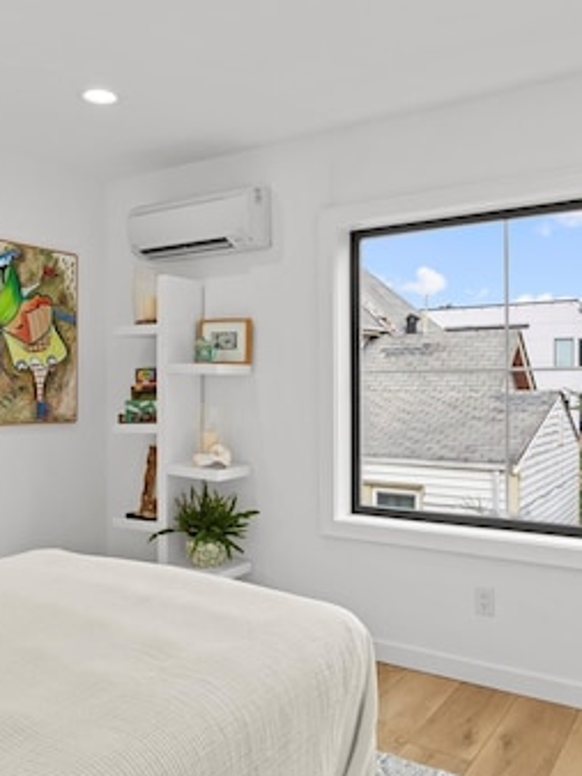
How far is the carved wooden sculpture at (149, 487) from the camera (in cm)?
393.1
